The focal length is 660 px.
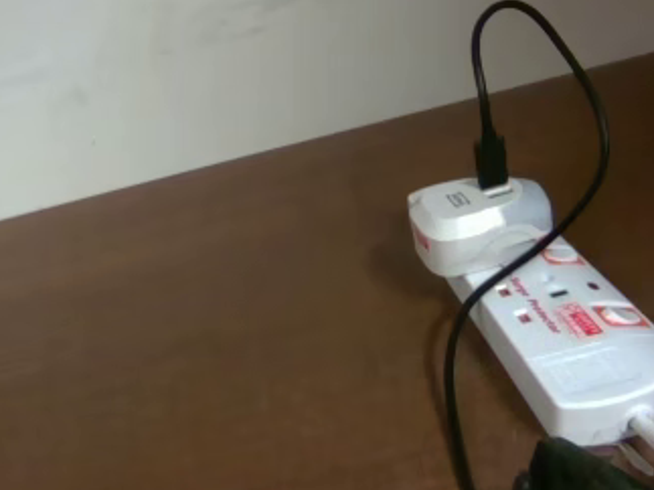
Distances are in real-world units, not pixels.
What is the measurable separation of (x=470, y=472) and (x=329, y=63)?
0.409 metres

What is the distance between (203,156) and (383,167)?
0.572 feet

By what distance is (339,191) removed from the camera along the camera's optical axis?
53.9 centimetres

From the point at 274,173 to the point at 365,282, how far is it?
0.636ft

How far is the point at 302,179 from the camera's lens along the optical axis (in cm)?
56.7

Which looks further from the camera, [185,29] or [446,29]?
[446,29]

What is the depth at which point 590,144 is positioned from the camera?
0.538 meters

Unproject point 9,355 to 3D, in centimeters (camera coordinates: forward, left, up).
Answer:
(41.3, 21.2, -7.5)

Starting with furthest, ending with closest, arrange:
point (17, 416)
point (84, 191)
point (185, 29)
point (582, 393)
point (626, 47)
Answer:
point (626, 47)
point (84, 191)
point (185, 29)
point (17, 416)
point (582, 393)

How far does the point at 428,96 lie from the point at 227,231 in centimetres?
25.5

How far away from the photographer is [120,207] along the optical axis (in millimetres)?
579

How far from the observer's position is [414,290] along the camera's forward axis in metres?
0.414

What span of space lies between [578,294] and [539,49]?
377 millimetres

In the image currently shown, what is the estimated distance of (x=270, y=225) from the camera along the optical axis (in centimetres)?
50.7

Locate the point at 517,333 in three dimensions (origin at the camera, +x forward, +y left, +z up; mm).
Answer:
(328, -87, -41)

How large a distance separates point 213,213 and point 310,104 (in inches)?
6.09

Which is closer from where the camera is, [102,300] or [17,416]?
[17,416]

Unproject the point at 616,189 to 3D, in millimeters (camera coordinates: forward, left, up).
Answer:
(477, -191, 38)

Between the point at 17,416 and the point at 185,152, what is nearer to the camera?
the point at 17,416

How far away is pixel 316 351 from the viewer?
37.8 centimetres

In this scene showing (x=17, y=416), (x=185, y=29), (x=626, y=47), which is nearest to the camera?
(x=17, y=416)

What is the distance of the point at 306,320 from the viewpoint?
0.402 m

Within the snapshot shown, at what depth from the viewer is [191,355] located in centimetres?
38.8
